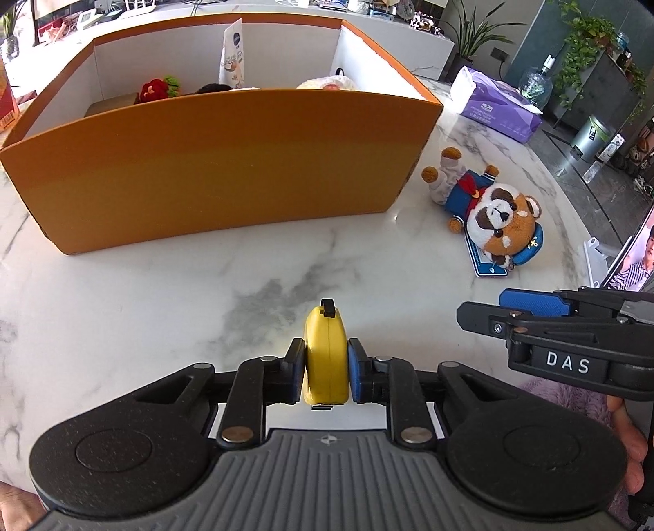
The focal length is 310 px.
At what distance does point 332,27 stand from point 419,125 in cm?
21.0

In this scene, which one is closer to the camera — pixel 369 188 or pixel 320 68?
pixel 369 188

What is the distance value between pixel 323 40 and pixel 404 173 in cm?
21.4

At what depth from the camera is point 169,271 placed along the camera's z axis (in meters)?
0.200

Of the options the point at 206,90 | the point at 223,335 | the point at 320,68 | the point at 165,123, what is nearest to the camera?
the point at 165,123

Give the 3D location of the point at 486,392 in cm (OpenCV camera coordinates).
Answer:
(4.7, 3.6, 7.8)

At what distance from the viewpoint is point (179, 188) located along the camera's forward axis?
17.5 centimetres

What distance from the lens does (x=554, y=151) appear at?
1612mm

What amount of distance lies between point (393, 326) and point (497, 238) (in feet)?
0.413

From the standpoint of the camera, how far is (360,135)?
0.182 meters

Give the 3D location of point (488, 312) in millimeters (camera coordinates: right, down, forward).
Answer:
(90, 22, 155)

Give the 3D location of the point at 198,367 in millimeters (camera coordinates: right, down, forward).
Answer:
(-42, 31, 91)

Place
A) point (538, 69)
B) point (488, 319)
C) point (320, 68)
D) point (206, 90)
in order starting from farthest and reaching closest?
point (538, 69) > point (320, 68) > point (206, 90) > point (488, 319)

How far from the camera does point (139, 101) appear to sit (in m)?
0.241

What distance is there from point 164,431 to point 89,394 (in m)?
0.156

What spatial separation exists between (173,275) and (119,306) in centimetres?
4.7

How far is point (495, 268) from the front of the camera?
0.262 m

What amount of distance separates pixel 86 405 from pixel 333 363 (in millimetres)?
168

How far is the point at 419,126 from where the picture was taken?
0.186 metres

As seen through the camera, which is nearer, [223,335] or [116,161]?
[116,161]

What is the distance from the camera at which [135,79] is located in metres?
0.246

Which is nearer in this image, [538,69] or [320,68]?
[320,68]

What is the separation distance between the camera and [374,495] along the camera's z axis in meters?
0.043
